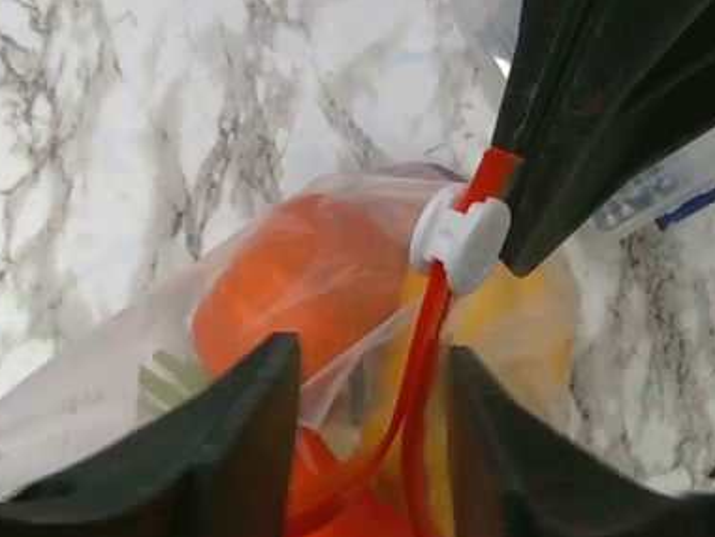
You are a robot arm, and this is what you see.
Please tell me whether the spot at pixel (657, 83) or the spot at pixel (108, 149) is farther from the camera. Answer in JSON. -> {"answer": "spot at pixel (108, 149)"}
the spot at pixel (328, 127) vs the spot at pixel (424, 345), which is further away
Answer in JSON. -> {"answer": "spot at pixel (328, 127)"}
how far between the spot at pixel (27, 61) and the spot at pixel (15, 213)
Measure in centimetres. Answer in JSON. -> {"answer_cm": 9.1}
